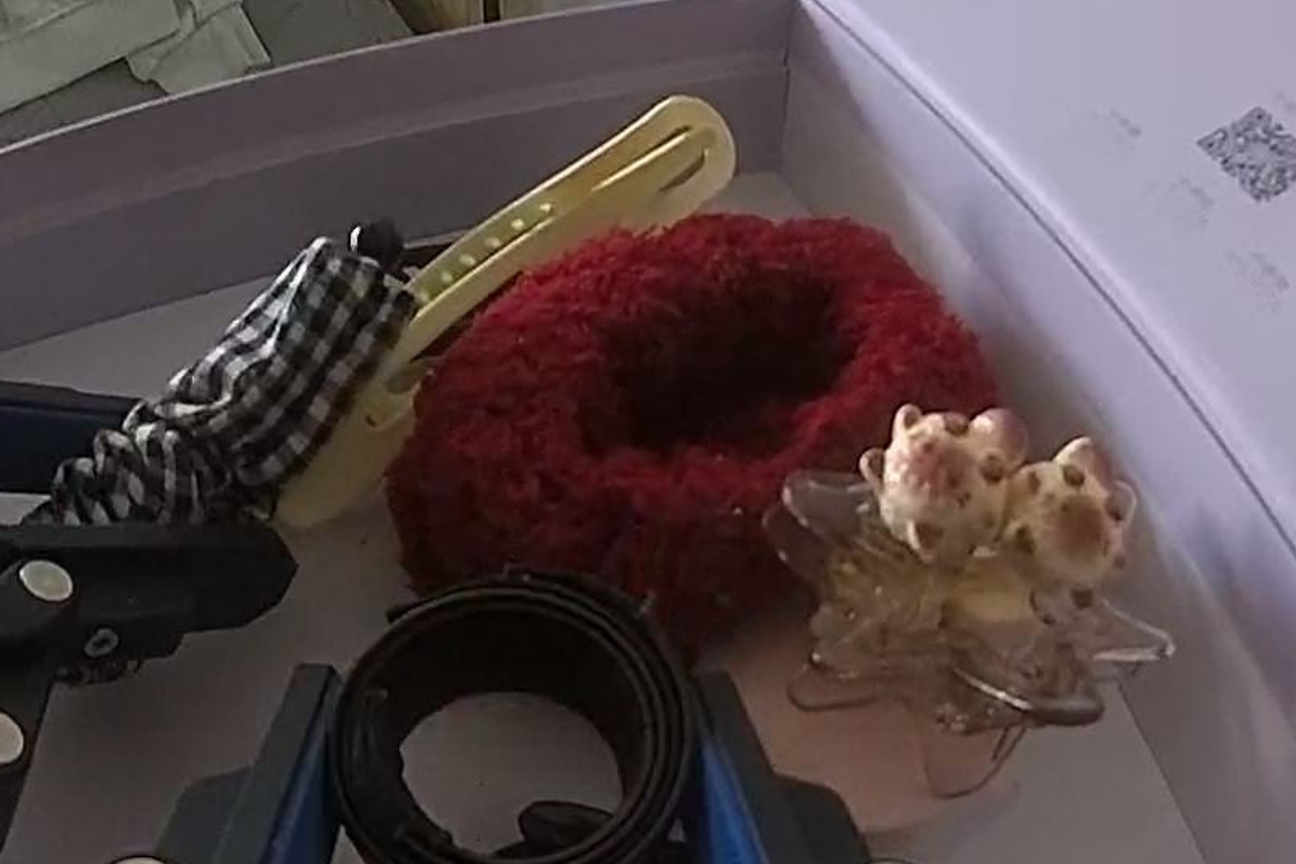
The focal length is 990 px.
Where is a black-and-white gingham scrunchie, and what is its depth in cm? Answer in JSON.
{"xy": [239, 420], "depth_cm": 14.2}
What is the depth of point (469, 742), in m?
0.155
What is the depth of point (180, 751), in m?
0.157
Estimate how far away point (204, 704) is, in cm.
16.3
